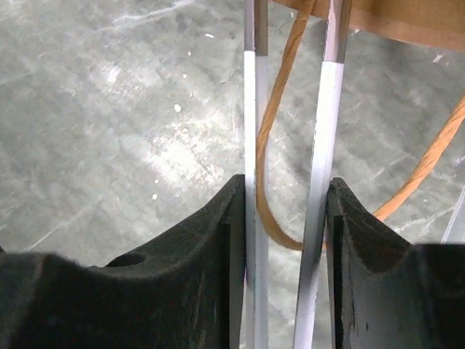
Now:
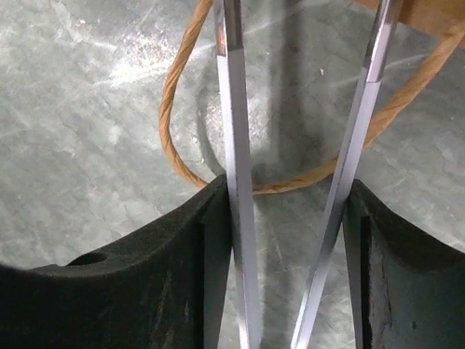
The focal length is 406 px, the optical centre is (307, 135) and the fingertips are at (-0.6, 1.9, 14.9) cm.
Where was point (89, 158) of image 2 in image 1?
[88, 97]
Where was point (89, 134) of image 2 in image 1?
[90, 75]
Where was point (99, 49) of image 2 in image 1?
[103, 1]
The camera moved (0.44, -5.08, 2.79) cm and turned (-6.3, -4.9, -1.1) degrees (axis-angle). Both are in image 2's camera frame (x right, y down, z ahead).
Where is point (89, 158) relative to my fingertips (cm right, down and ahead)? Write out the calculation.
Same point in image 1: (88, 97)
Lens distortion: small
Corrected for the turn = (88, 97) rotated by (6.3, 4.9, 1.1) degrees = (129, 50)
Disparity in y = 50 - 158 = -108 px
Pixels from centre = 50 - 135 = -85 px
Depth = (focal length * move down - pixels from centre * move ahead) / disparity = (406 * (-5.08) - (-85) * 2.79) / (-108) = (-2062.48 - (-237.15)) / (-108) = -1825.33 / (-108) = 16.9 cm
Right of the camera = (x - centre x) * depth / focal length = (89 - 307) * 16.9 / 406 = -9.1 cm
Down from the camera = (y - centre y) * depth / focal length = (158 - 135) * 16.9 / 406 = 1.0 cm
From the fingertips = (right, down, depth) - fingertips = (-9.1, 1.0, 16.9) - (-0.6, 1.9, 14.9) = (-8.5, -0.9, 2.0) cm
If I closed now, would that point be between the fingertips? no
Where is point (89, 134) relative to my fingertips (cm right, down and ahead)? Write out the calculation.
Same point in image 1: (90, 75)
Lens distortion: small
Corrected for the turn = (90, 75) rotated by (6.3, 4.9, 1.1) degrees = (130, 28)
Disparity in y = 28 - 134 = -106 px
Pixels from centre = 28 - 135 = -107 px
Depth = (focal length * move down - pixels from centre * move ahead) / disparity = (406 * (-5.08) - (-107) * 2.79) / (-106) = (-2062.48 - (-298.53)) / (-106) = -1763.95 / (-106) = 16.6 cm
Right of the camera = (x - centre x) * depth / focal length = (89 - 307) * 16.6 / 406 = -8.9 cm
Down from the camera = (y - centre y) * depth / focal length = (134 - 135) * 16.6 / 406 = 0.0 cm
From the fingertips = (right, down, depth) - fingertips = (-8.9, 0.0, 16.6) - (-0.6, 1.9, 14.9) = (-8.3, -1.9, 1.7) cm
If I closed now, would that point be between the fingertips? no
